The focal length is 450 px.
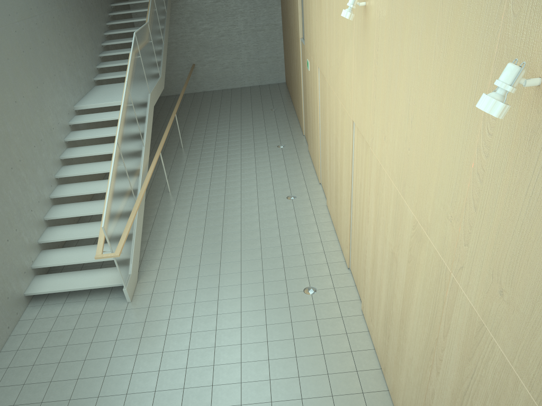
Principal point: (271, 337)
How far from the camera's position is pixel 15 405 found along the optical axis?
5069 millimetres

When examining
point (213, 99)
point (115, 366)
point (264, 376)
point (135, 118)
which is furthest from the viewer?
point (213, 99)

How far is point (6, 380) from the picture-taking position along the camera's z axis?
539cm

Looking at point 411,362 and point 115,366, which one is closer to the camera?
point 411,362

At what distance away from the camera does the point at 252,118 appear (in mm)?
12662

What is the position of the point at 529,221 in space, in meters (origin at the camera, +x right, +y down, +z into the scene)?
(1.07, -0.48, 1.86)

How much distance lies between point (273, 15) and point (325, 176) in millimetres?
9703

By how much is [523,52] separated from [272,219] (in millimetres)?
6291

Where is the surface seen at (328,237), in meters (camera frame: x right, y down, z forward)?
(0.93, -1.61, 7.26)

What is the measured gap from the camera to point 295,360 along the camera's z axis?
5.20m

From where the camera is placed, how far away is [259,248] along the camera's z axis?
719 cm

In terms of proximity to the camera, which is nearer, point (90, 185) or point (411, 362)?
point (411, 362)

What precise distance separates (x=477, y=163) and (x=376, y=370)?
2977 mm

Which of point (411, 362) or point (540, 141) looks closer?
point (540, 141)

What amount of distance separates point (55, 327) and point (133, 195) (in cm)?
243

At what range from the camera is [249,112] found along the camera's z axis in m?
13.2

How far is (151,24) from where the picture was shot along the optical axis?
965 cm

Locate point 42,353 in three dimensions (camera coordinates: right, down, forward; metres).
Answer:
(-2.90, 0.21, 5.70)

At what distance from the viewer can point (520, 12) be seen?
1774 mm

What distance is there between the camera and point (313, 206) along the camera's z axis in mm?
8156

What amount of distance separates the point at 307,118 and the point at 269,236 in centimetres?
434

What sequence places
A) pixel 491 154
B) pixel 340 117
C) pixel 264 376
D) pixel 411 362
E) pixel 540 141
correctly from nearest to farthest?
pixel 540 141
pixel 491 154
pixel 411 362
pixel 264 376
pixel 340 117

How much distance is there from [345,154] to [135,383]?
12.7 ft
